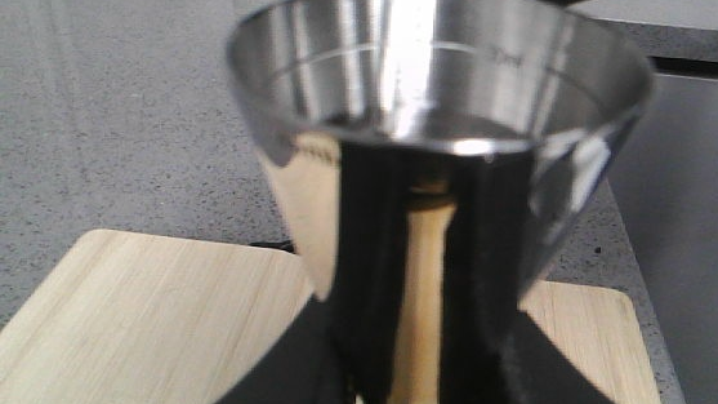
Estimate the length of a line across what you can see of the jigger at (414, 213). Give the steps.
Actual size: about 3.7 cm
Opposite edges: (297, 252), (618, 146)
Size in the image = sqrt((618 - 297)^2 + (252 - 146)^2) = 338 px
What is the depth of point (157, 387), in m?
0.254
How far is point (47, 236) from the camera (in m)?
0.350
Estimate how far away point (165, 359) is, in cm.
26.6
